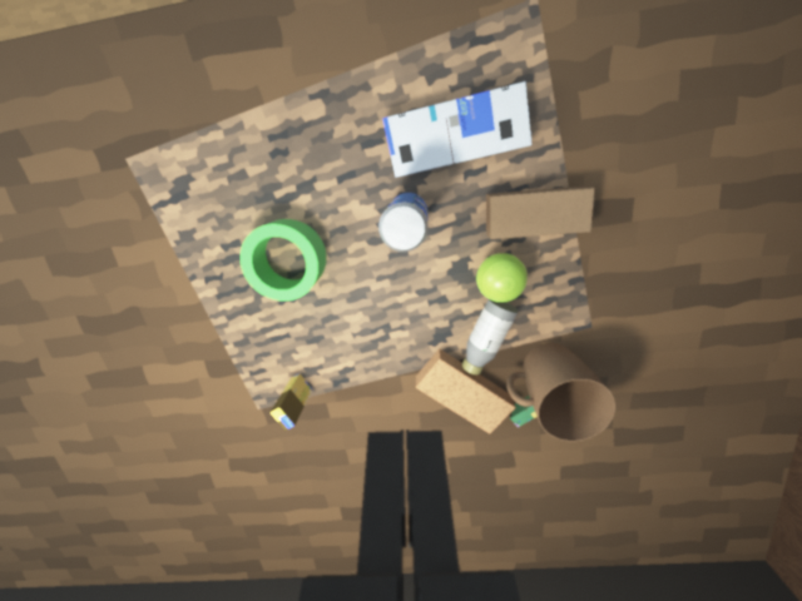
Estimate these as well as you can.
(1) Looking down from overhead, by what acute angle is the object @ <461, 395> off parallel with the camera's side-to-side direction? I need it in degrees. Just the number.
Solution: 34
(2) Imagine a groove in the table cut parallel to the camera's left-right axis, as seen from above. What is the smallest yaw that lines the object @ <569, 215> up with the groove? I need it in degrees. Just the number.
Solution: 5
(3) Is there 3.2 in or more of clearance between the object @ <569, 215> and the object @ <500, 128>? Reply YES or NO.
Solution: NO
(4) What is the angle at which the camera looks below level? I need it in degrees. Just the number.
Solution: 69
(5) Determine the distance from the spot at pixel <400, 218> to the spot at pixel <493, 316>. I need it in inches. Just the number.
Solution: 8.4
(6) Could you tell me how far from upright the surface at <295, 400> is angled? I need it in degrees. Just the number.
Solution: 0
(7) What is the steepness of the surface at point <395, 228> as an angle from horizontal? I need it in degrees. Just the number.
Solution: 0
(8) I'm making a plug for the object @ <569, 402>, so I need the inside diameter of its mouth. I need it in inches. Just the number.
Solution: 3.7
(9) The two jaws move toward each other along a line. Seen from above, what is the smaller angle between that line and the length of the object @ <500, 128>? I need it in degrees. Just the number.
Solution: 11
